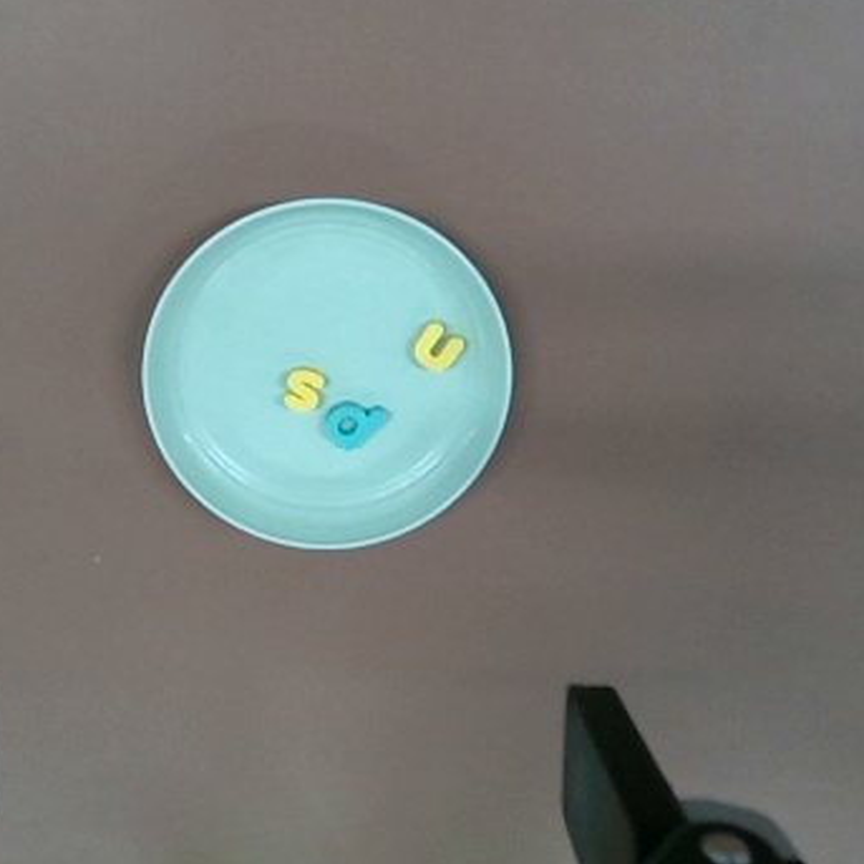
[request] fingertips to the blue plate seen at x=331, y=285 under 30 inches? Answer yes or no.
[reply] yes
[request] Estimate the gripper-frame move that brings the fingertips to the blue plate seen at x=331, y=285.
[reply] right: 0.1 inches, up: 2.1 inches, forward: 14.7 inches
